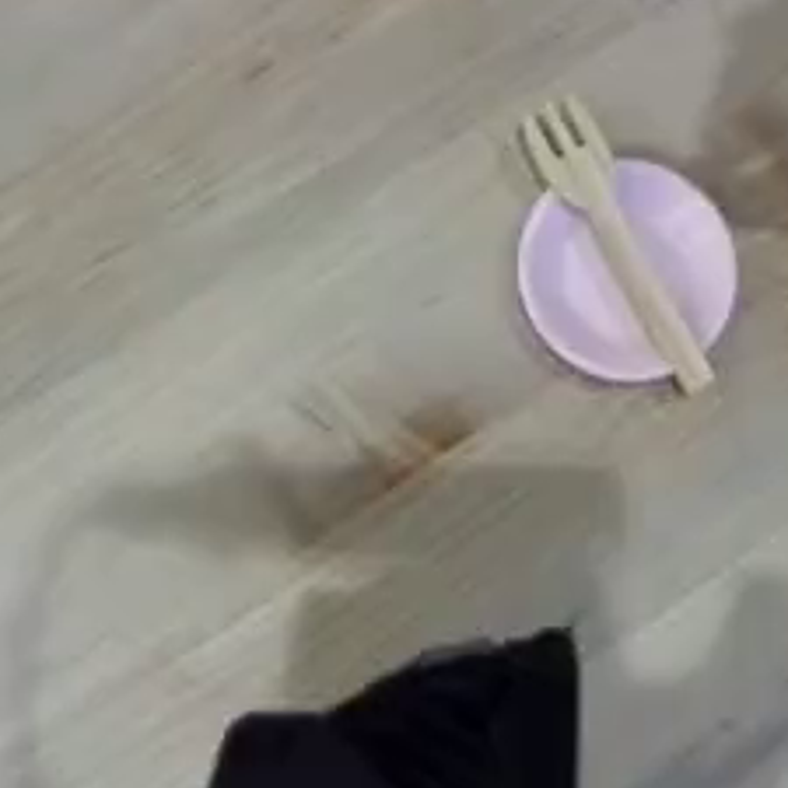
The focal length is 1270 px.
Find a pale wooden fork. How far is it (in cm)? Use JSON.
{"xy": [569, 152], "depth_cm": 45.5}
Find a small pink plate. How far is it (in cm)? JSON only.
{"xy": [576, 306], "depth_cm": 45.5}
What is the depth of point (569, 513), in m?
0.459
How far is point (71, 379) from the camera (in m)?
0.431
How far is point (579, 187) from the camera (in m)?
0.449
